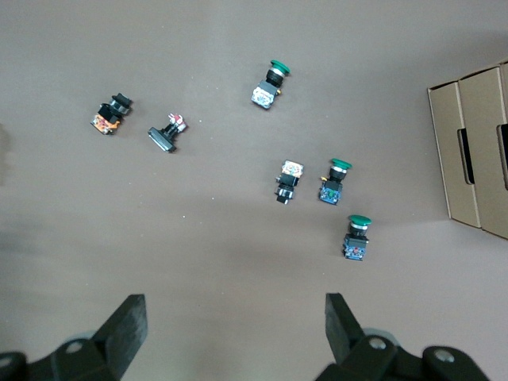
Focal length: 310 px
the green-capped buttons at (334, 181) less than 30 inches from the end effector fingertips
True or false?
True.

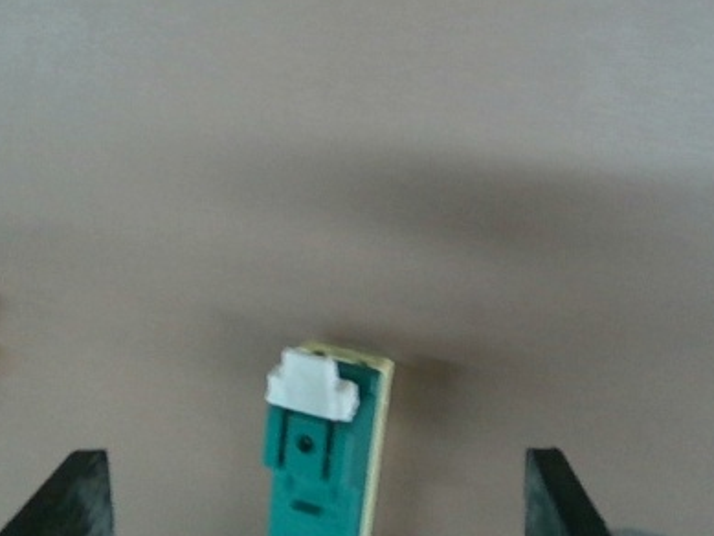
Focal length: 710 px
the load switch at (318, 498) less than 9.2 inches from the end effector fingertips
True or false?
True.

